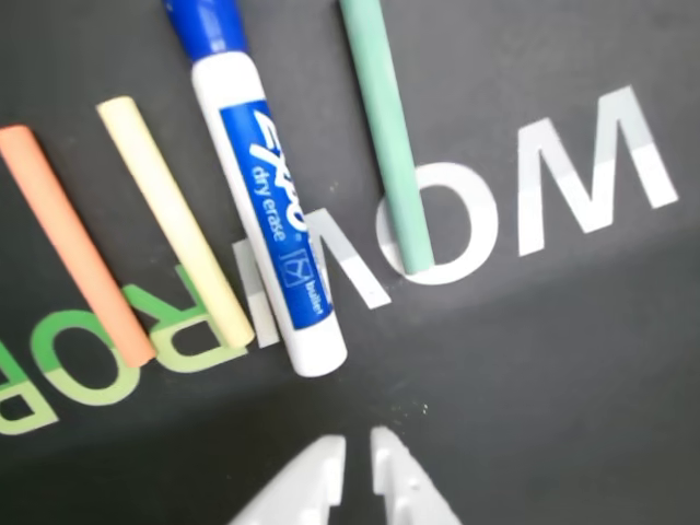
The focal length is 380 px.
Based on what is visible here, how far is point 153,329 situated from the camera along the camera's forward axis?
5.30 inches

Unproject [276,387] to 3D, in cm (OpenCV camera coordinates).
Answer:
(-2.7, 4.5, 14.3)

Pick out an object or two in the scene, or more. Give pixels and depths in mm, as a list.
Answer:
- blue marker (268, 208): 102 mm

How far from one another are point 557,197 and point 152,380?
0.502 feet

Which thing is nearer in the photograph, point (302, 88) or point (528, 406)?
point (302, 88)

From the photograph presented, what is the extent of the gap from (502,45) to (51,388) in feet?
0.629

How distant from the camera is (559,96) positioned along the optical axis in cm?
10.8

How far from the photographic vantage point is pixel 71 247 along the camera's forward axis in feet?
0.379

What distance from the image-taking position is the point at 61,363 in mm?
140

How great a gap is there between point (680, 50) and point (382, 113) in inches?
3.41

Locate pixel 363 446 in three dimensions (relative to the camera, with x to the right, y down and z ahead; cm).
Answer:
(0.6, 7.2, 15.3)

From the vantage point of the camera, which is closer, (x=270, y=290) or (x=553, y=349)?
(x=270, y=290)

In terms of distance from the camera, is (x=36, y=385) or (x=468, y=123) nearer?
(x=468, y=123)

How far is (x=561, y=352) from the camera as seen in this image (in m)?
0.137

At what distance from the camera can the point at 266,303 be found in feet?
0.429

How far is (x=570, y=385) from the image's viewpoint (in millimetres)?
142

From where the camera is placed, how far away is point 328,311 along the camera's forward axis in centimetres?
11.7

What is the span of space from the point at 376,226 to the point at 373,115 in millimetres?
34
